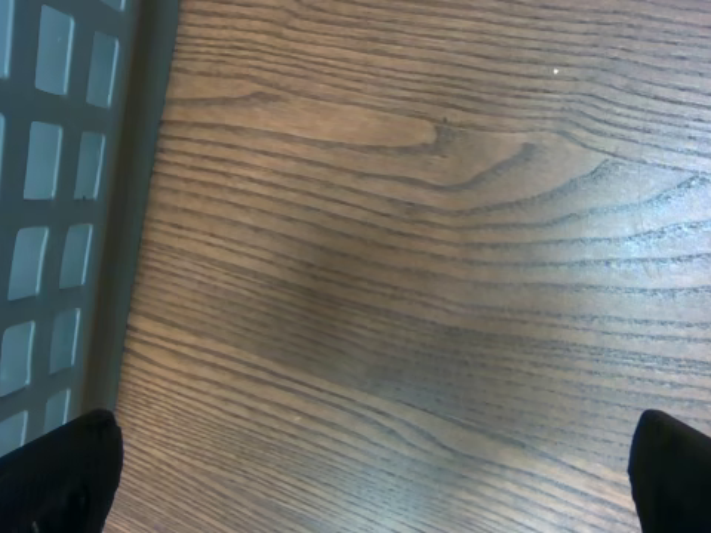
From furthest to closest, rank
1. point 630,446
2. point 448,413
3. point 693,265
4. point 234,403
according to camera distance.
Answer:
1. point 234,403
2. point 448,413
3. point 693,265
4. point 630,446

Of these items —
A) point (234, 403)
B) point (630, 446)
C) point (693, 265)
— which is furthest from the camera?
point (234, 403)

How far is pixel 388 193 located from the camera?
0.207m

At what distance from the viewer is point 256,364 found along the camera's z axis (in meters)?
0.233

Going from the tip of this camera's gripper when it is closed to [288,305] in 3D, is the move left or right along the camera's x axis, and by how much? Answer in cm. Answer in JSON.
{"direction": "left", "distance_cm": 3.3}

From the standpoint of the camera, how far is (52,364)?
19.4 centimetres

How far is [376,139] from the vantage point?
0.206 metres

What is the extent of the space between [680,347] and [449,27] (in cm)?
15.4

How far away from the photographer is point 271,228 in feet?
0.737

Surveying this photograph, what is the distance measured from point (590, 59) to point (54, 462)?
0.202 metres

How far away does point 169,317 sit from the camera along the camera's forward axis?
24.6 cm

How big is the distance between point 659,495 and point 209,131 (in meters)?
0.218

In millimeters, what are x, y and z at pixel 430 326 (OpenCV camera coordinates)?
(32, 26, 207)

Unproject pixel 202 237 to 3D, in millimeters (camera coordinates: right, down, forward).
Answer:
(-74, -14, 236)

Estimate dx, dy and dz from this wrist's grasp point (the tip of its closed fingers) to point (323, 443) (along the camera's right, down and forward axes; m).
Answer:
(-0.017, 0.050, 0.132)

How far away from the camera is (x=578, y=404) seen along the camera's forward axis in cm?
19.1

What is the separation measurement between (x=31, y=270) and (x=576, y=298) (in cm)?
20.3

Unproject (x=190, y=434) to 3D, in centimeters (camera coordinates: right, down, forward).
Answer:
(-8.5, 8.7, 24.9)

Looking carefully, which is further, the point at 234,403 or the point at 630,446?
the point at 234,403

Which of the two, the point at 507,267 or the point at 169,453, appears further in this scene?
the point at 169,453

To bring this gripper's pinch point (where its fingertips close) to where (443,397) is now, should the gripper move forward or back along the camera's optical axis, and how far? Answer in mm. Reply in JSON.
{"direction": "forward", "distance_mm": 113}

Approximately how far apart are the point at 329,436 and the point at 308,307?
0.202 ft

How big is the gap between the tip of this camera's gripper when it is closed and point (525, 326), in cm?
12.1

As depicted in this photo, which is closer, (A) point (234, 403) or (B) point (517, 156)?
(B) point (517, 156)

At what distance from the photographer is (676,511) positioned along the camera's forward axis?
0.245 feet

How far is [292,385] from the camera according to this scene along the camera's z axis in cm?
22.9

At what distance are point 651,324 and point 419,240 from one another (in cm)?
9.5
